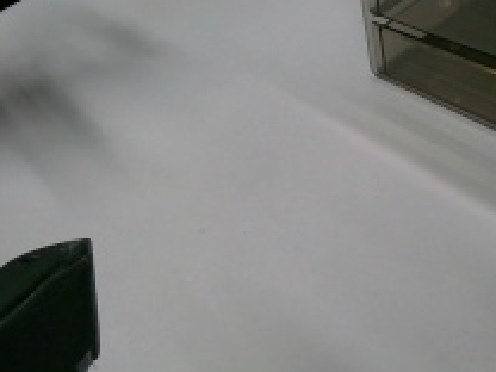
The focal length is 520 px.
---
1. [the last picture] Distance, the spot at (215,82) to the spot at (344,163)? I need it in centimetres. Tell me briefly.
Roughly 12.2 cm in a straight line.
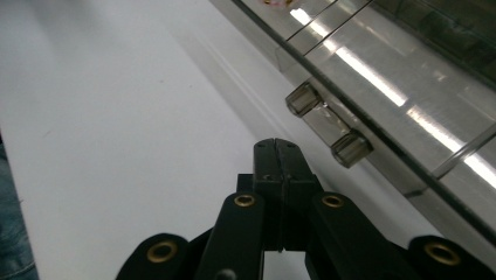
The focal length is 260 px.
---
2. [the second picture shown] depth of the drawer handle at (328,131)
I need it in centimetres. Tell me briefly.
Estimated at 8.9 cm.
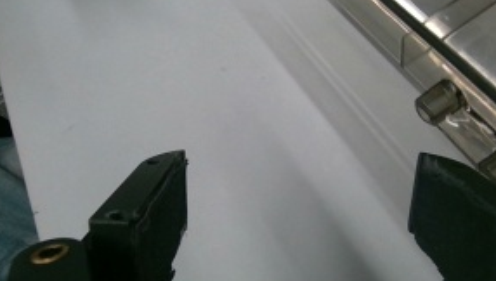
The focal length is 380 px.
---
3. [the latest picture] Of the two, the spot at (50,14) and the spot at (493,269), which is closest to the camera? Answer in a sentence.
The closer one is the spot at (493,269).
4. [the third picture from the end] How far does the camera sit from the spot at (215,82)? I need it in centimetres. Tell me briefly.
Looks like 34.1 cm.
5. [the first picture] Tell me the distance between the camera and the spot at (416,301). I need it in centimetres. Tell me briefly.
19.4 cm from the camera.
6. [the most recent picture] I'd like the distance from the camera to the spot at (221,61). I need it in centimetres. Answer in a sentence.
That's 19.7 cm.
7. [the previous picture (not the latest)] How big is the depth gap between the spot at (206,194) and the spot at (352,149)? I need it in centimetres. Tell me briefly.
Around 5.4 cm, I think.
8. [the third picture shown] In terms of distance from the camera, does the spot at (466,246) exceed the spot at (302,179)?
no
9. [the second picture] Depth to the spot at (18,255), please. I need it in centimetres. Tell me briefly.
25.1 cm or so.
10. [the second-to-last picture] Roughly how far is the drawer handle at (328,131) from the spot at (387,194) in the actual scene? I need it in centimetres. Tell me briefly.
approx 5.5 cm
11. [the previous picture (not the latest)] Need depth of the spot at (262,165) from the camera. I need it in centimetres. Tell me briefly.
Maybe 8.4 cm.
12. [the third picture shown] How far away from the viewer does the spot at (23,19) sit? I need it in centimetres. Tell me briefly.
Maybe 26.0 cm.
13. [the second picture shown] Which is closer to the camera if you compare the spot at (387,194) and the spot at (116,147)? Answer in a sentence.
The spot at (387,194) is closest.
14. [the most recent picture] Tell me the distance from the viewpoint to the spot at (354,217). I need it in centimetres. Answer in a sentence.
It's about 14.5 cm away.
